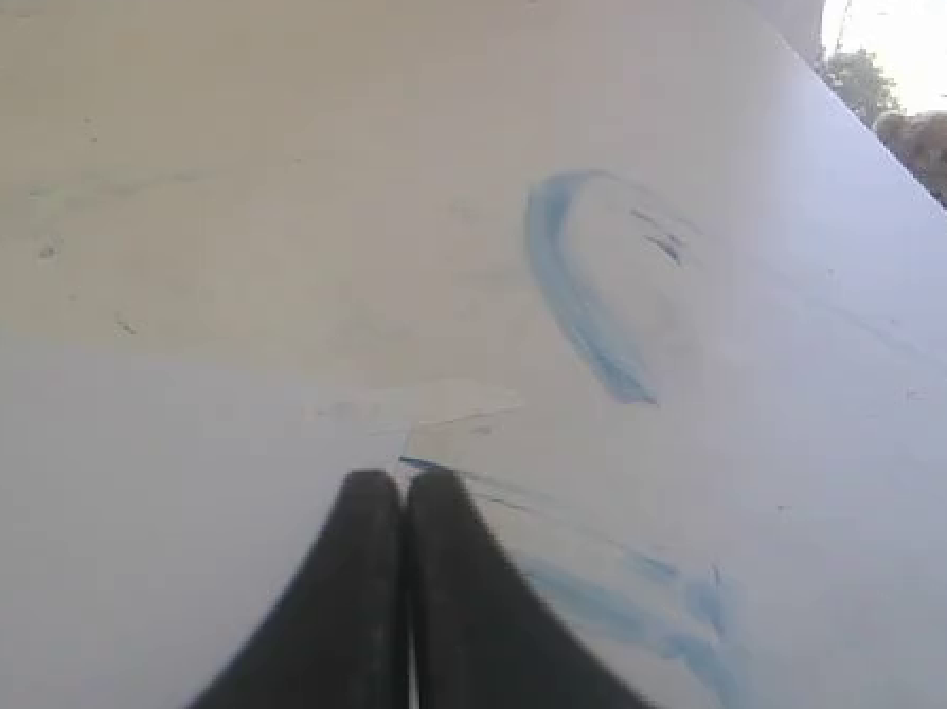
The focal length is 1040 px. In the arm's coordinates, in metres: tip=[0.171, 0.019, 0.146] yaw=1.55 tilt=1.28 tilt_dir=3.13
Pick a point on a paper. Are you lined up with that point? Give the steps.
Paper: at (26, 532)
Going straight down, the gripper lands: below the picture
Offset right in the picture ≈ -0.110 m
Offset up in the picture ≈ 0.130 m
Picture right, in the arm's axes = (cos(yaw), sin(yaw)) = (cos(1.55), sin(1.55)) = (0.021, 1.000)
Picture up, in the arm's axes = (-sin(yaw), cos(yaw)) = (-1.000, 0.021)
Move = offset right × picture right + offset up × picture up = -0.110 × (0.021, 1.000) + 0.130 × (-1.000, 0.021) = (-0.132, -0.107) m
Goal = tip + move = (0.171, 0.019) + (-0.132, -0.107) = (0.039, -0.088) m
Length of the move = √((-0.132)² + (-0.107)²) = 0.170 m
Lined up (within 0.02 m)? 0.170 ≥ 0.02, so no
